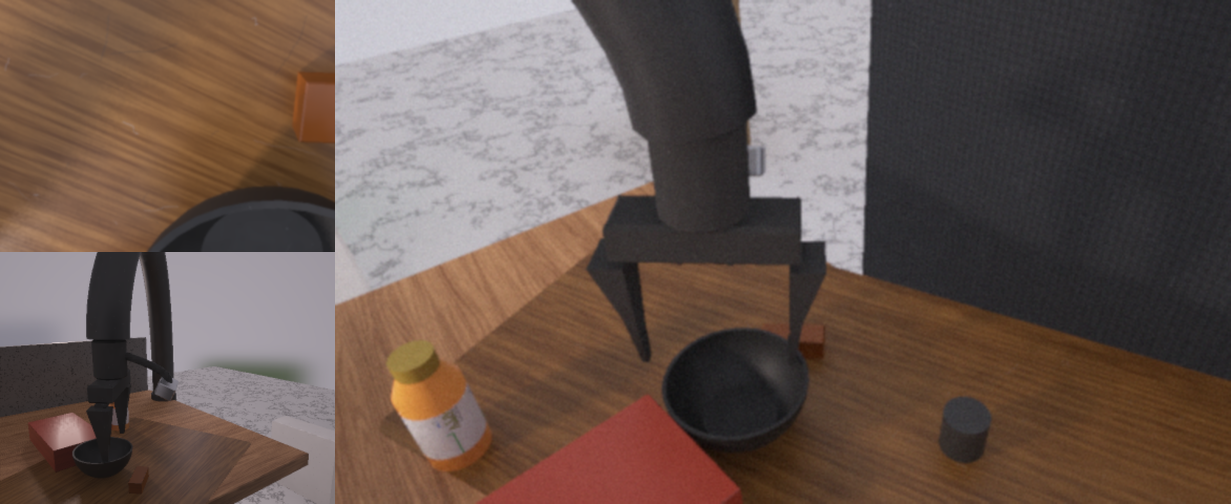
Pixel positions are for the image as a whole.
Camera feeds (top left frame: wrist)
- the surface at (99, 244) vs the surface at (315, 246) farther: surface at (99, 244)
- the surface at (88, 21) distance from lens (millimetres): 155
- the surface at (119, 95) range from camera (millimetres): 162
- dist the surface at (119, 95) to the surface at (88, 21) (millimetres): 29
